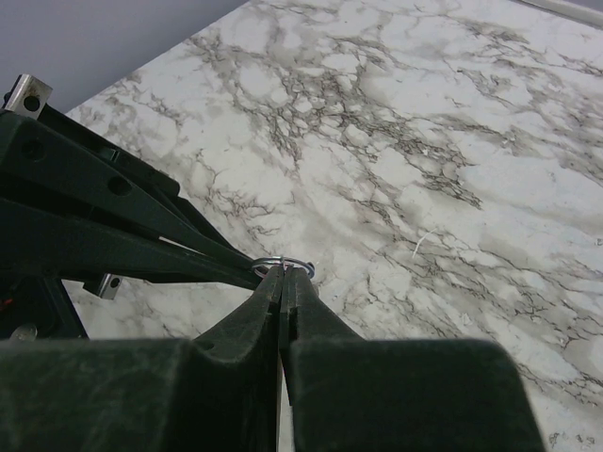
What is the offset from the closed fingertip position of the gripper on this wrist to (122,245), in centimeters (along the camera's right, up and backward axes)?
(-7.1, 1.1, -1.0)

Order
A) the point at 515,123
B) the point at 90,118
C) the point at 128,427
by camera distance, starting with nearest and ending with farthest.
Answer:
1. the point at 128,427
2. the point at 515,123
3. the point at 90,118

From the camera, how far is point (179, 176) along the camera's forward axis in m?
0.462

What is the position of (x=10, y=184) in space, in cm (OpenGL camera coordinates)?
(-10.9, 1.6, -13.7)

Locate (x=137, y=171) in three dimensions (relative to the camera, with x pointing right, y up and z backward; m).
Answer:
(-0.086, 0.029, -0.192)

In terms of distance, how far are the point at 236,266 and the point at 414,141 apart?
318mm

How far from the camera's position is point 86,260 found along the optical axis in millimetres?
152

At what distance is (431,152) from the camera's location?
1.367 feet

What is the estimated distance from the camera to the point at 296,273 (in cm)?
13.4

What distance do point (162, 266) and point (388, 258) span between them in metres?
0.242

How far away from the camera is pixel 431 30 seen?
1.740 feet

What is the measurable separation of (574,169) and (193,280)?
1.277ft

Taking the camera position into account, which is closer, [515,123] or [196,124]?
[515,123]

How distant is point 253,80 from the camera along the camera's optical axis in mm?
537

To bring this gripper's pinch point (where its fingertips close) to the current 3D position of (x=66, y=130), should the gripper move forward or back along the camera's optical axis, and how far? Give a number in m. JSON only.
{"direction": "forward", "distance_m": 0.023}

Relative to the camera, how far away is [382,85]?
487 millimetres

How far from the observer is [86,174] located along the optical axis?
149 millimetres

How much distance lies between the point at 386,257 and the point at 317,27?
413 millimetres

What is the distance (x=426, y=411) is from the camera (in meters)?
0.030

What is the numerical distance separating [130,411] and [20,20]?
688mm

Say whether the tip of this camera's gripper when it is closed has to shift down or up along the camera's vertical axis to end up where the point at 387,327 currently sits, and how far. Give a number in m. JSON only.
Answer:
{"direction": "down", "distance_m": 0.069}

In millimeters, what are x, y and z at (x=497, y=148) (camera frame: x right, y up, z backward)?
(214, 87, -404)

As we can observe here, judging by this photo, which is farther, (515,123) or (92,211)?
(515,123)

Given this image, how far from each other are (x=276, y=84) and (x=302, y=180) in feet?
0.598

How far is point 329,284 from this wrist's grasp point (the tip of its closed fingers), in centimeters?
21.1

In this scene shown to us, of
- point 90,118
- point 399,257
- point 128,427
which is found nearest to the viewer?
point 128,427

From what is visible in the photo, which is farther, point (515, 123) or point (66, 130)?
point (515, 123)
